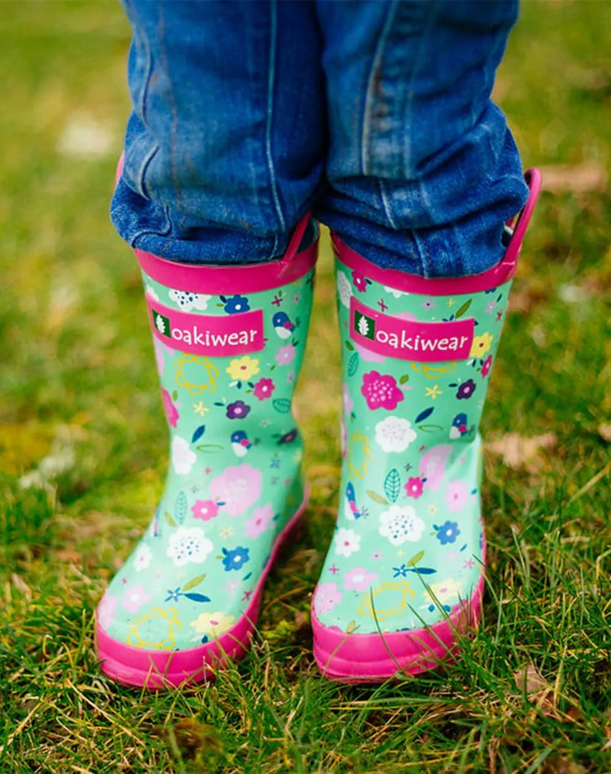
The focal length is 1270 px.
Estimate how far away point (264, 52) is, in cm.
49.2
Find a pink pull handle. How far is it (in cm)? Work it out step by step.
Pixel: (524, 214)
Edges: (511, 260), (537, 169)
Size in the image = sqrt((537 - 511)^2 + (260 - 169)^2) = 95 px
Physical size ≈ 4.2 cm
Depth = focal length * physical size / size in the image = 1270 * 4.2 / 95 = 56.1 cm
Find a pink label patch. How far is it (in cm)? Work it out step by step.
Pixel: (410, 336)
Edges: (349, 325), (470, 346)
Size in the image = sqrt((470 - 349)^2 + (346 - 325)^2) = 123 px
Physical size ≈ 5.5 cm
Depth = focal length * physical size / size in the image = 1270 * 5.5 / 123 = 56.8 cm
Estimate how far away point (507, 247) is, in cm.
55.7
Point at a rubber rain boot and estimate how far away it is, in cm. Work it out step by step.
Pixel: (408, 463)
Edges: (381, 680), (532, 169)
Size in the image = sqrt((532 - 381)^2 + (680 - 169)^2) = 533 px
Physical size ≈ 24.4 cm
Depth = focal length * physical size / size in the image = 1270 * 24.4 / 533 = 58.1 cm
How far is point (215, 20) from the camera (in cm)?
48.2
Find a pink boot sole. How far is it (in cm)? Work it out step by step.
Pixel: (193, 657)
Edges: (124, 683), (308, 499)
Size in the image = sqrt((308 - 124)^2 + (683 - 499)^2) = 260 px
Physical size ≈ 11.8 cm
Depth = focal length * physical size / size in the image = 1270 * 11.8 / 260 = 57.6 cm
